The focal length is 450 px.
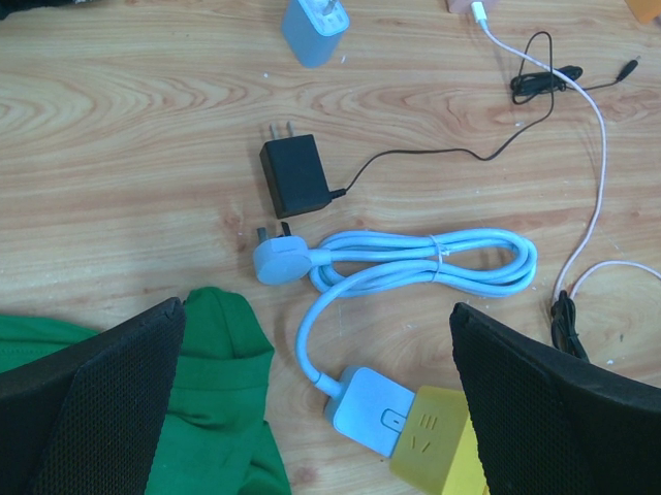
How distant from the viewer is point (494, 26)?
1.312 feet

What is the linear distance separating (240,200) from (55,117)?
0.414 ft

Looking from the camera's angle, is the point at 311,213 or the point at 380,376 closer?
the point at 380,376

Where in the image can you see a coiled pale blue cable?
[430,259]

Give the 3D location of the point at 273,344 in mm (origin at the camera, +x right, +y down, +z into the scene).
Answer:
(-38, 65, 296)

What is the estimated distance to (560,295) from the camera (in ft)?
1.18

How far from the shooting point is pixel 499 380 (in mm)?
108

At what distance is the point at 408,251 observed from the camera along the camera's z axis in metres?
0.31

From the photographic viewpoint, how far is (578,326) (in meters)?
0.38

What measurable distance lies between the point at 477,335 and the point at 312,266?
17.5 cm

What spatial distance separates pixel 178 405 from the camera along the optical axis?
237mm

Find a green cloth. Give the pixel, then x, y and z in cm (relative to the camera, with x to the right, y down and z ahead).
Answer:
[182, 414], at (-8.0, 9.0, 23.6)

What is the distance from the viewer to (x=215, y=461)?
0.772 feet

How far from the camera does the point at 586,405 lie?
73 mm

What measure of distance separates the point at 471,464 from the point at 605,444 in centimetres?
18.5

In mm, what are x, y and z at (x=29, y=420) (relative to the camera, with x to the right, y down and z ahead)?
(-49, 28, 69)

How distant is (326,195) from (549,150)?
0.23 meters

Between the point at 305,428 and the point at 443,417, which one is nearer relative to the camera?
the point at 443,417

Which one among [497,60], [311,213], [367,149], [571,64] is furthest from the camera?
[571,64]
